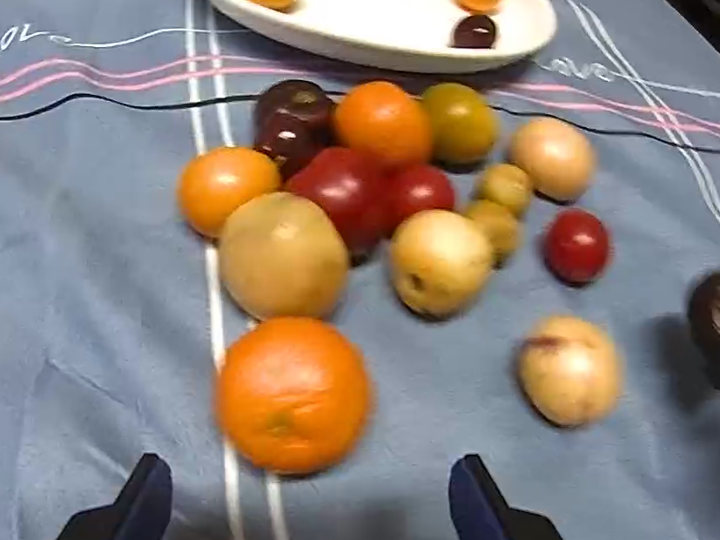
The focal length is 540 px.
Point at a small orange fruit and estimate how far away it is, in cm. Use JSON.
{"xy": [378, 118], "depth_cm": 20.6}
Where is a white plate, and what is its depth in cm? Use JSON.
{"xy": [363, 9], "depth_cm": 30.6}
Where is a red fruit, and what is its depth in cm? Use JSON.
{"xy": [576, 248], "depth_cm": 20.3}
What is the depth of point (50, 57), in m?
0.253
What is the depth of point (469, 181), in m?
0.240
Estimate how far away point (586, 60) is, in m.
0.318
